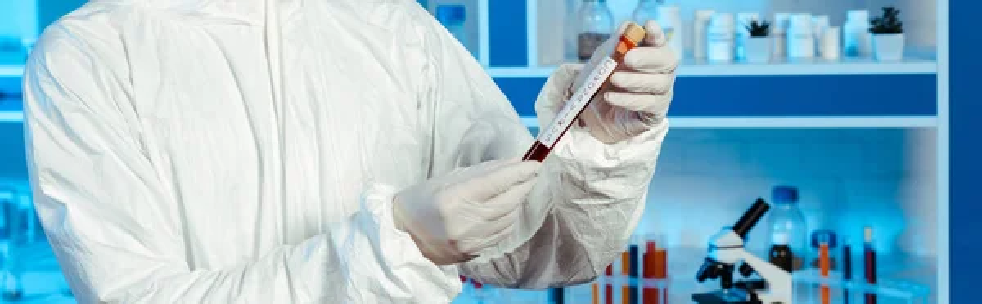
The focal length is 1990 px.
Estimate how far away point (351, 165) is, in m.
1.886
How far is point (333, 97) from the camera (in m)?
1.895
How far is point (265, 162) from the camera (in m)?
1.848
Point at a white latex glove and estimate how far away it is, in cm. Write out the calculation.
Location: (465, 208)
Opposite edges: (408, 232), (537, 174)
Span in pixels = sqrt((537 - 408)^2 + (232 - 174)^2) = 141 px
Actual span: about 12.4 cm
Depth = focal length * actual span / span in pixels = 1990 * 12.4 / 141 = 175.0 cm
